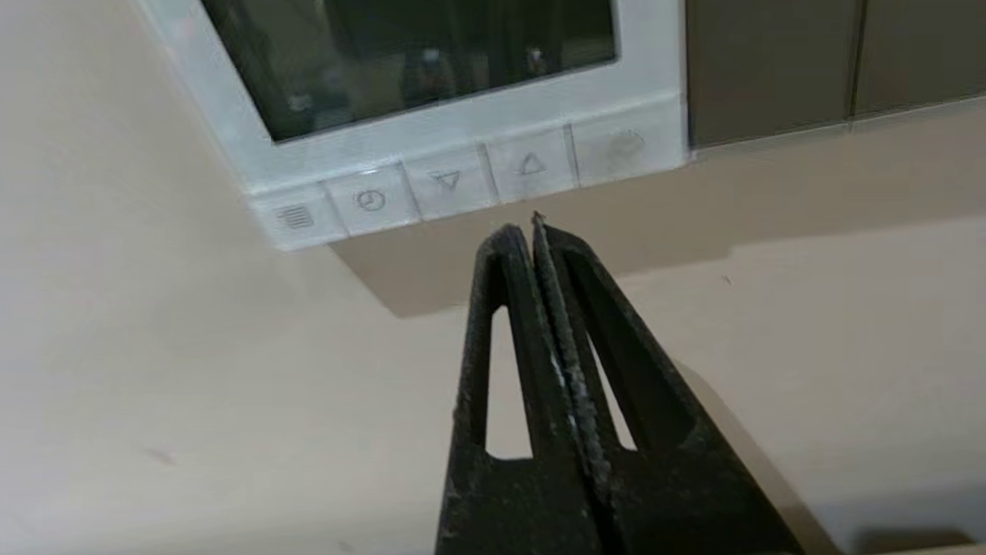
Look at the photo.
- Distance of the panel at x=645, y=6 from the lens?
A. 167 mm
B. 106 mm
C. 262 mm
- B
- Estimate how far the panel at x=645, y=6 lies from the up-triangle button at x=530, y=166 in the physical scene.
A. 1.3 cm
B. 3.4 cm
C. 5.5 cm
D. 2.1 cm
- B
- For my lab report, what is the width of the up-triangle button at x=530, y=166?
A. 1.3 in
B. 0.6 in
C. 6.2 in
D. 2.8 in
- B
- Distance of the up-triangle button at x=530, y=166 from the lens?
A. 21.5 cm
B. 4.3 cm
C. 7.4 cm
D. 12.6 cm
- D
